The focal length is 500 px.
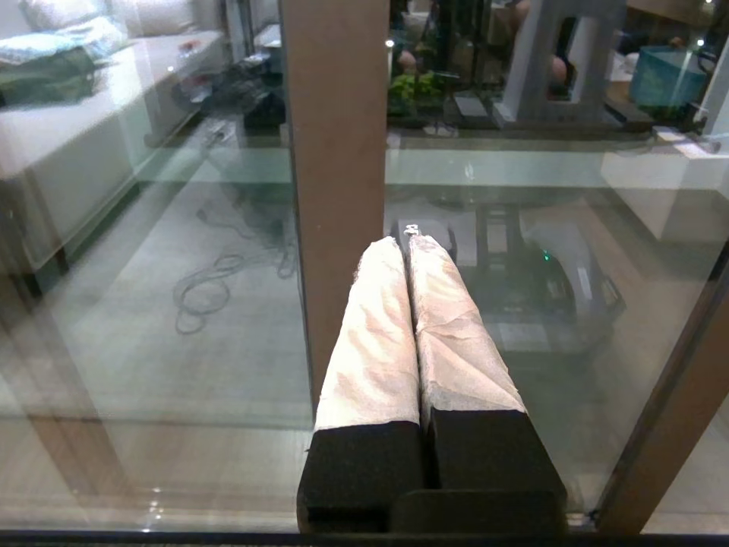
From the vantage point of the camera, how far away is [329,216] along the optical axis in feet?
1.505

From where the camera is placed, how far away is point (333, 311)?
527mm

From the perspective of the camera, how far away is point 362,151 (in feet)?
1.386

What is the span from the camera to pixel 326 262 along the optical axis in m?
0.489

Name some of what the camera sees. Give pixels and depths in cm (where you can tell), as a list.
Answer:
- brown stile (335, 152): 42.2 cm
- door glass (557, 229)

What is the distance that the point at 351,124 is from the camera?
0.408 meters

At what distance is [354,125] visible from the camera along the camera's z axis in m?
0.409
